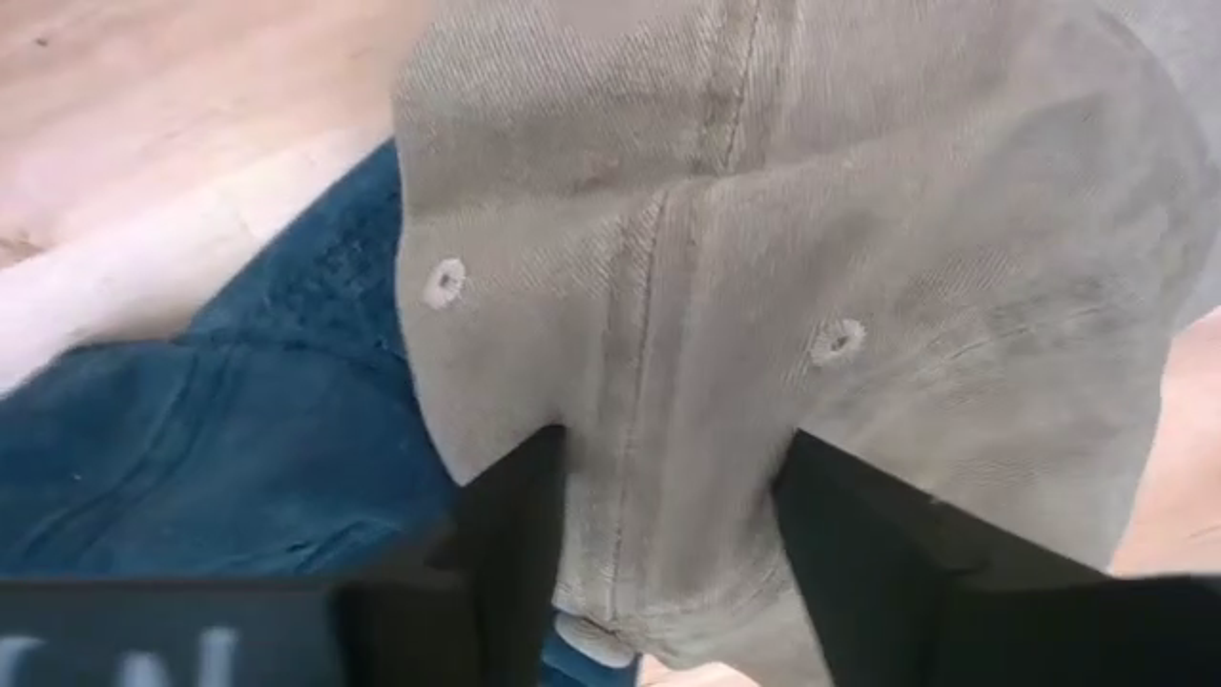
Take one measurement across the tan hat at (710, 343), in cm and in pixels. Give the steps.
Physical span ≈ 13.8 cm
Edge pixels: (409, 343), (1166, 343)
Span in the image = 1166 - 409 = 757 px
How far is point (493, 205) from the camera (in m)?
0.103
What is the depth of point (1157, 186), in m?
0.108
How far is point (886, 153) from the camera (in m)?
0.094
